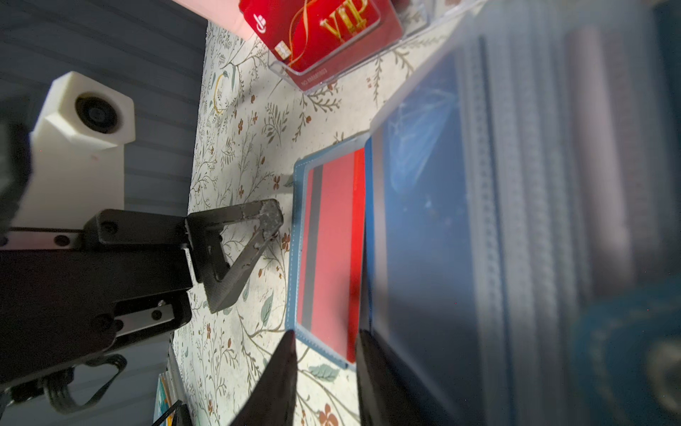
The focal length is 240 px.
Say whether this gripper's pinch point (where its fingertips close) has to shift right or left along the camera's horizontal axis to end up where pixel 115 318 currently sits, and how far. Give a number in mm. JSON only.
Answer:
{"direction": "left", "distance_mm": 107}

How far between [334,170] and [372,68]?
5.5 cm

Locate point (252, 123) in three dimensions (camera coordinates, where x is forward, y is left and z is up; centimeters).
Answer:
(26.0, 8.2, 8.6)

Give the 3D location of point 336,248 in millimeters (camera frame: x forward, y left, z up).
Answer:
(117, -4, -19)

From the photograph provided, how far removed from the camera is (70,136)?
129mm

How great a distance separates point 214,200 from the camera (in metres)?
0.351

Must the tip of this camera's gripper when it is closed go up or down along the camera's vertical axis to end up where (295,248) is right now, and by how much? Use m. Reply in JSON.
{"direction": "up", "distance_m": 0.025}

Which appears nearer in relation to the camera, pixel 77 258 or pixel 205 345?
pixel 77 258

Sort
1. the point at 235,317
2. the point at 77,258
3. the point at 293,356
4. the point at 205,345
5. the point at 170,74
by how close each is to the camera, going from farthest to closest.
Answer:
1. the point at 170,74
2. the point at 205,345
3. the point at 235,317
4. the point at 77,258
5. the point at 293,356

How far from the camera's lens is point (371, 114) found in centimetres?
12.4

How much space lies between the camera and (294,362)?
87 mm

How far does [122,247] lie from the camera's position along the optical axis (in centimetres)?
13.2

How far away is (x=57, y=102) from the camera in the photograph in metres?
0.125

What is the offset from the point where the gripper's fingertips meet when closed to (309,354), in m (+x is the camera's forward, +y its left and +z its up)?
(0.052, 0.010, -0.034)

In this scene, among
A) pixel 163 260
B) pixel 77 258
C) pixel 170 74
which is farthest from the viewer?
pixel 170 74

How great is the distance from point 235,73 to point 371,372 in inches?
14.19

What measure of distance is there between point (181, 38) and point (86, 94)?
53.6cm

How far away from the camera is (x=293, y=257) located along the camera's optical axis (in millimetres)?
164

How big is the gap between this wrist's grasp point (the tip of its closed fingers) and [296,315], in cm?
6.0

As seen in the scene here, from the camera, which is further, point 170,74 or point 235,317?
point 170,74

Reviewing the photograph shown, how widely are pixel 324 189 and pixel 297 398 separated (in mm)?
127

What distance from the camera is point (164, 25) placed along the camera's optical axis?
0.520 meters

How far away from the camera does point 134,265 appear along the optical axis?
13.6 centimetres

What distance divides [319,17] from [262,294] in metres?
0.187

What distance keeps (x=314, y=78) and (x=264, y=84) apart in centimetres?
10.8

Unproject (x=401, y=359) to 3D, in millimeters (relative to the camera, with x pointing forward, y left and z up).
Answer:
(66, -20, -39)

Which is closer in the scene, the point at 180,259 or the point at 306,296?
the point at 306,296
